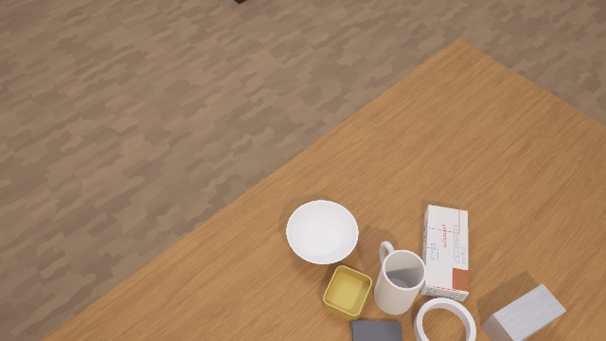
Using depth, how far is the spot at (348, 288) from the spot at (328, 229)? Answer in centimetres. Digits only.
12
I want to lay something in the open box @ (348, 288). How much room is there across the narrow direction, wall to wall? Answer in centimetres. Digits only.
6
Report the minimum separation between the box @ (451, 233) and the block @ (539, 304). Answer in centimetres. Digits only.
5
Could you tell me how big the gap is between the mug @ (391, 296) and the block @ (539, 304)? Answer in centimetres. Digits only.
11
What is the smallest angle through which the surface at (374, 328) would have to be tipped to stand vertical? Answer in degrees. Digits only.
90
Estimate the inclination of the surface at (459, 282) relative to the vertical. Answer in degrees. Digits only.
90
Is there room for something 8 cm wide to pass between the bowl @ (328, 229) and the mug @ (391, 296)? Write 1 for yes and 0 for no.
0
